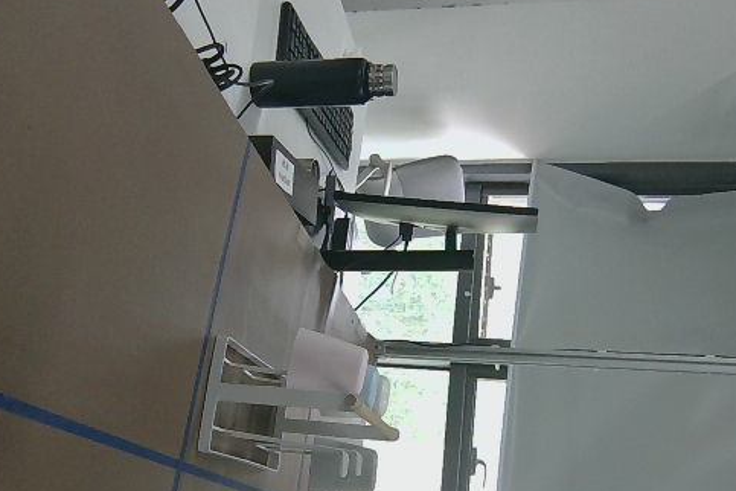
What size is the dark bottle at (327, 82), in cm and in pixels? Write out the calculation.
Physical size ≈ 22.7 cm
Endpoints: (250, 85), (395, 80)
Size in the image = √((395 - 250)² + (85 - 80)²) = 145 px
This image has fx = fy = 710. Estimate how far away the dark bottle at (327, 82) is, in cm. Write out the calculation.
Depth = focal length × physical size / size in the image = 710 × 22.7 / 145 = 111.2 cm
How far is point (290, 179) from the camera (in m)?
1.12
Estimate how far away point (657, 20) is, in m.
2.22
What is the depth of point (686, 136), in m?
2.78
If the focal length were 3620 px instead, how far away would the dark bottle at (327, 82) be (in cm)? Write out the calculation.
Depth = focal length × physical size / size in the image = 3620 × 22.7 / 145 = 566.7 cm
